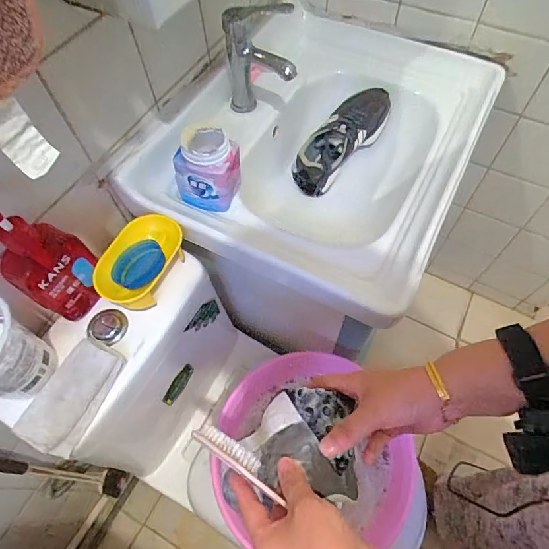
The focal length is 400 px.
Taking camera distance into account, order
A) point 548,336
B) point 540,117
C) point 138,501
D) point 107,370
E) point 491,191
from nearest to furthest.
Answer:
point 548,336 → point 107,370 → point 540,117 → point 491,191 → point 138,501

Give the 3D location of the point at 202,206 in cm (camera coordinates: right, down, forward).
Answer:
(-12.1, -11.5, 66.9)

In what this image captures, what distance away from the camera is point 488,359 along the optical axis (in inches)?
13.75

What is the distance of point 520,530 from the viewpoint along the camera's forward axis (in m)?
0.600

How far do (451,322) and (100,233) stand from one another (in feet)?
4.280

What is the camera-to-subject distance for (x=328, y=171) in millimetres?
800

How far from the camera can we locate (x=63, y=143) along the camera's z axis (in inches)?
21.63

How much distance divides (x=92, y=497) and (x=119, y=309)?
735 mm

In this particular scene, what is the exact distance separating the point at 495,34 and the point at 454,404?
0.743 m

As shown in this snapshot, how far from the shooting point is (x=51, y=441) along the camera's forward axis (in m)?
0.507

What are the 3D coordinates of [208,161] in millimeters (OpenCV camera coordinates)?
(-98, -168, 589)

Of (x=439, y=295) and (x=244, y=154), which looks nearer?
(x=244, y=154)

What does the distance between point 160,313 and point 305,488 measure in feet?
1.356

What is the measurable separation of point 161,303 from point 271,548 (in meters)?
0.429

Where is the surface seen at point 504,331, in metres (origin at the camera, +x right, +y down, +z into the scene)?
(0.203, 0.050, 0.349)

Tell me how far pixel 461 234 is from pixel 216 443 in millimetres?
1066

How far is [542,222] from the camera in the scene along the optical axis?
1035 millimetres

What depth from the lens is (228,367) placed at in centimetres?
86.8

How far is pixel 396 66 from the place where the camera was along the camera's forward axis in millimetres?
852

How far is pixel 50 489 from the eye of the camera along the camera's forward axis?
840 mm

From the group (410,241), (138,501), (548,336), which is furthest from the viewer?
(138,501)

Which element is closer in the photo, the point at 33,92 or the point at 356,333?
the point at 33,92

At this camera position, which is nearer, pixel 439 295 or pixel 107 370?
pixel 107 370
